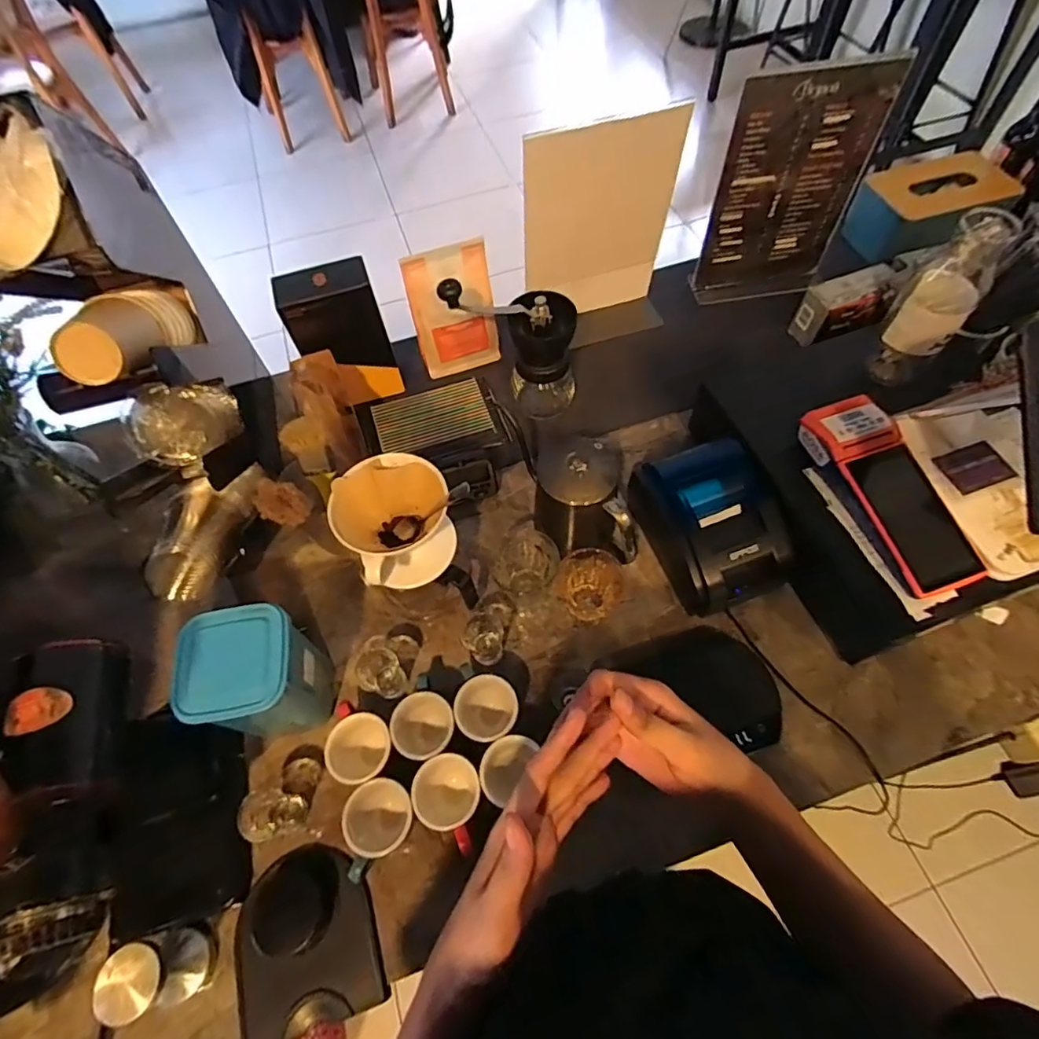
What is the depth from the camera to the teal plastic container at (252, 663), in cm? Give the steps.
Opposite edges: (172, 672), (333, 672)
True span parallel to the image plane ≈ 16.4 cm
Span in the image = 333 - 172 = 161 px
Focal length ≈ 550 px
Distance from the camera = focal length * true span / span in the image = 550 * 16.4 / 161 = 56.0 cm
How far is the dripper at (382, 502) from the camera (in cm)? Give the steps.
Opposite edges: (392, 453), (392, 589)
True span parallel to the image plane ≈ 14.3 cm
Span in the image = 589 - 453 = 136 px
Distance from the camera = focal length * true span / span in the image = 550 * 14.3 / 136 = 57.8 cm
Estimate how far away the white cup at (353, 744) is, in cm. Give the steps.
Opposite edges: (357, 712), (357, 786)
True span parallel to the image plane ≈ 7.7 cm
Span in the image = 786 - 712 = 74 px
Distance from the camera = focal length * true span / span in the image = 550 * 7.7 / 74 = 57.2 cm
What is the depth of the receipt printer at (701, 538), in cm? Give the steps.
Opposite edges: (682, 450), (741, 601)
True span parallel to the image plane ≈ 19.0 cm
Span in the image = sqrt((741 - 682)^2 + (601 - 450)^2) = 162 px
Distance from the camera = focal length * true span / span in the image = 550 * 19.0 / 162 = 64.5 cm
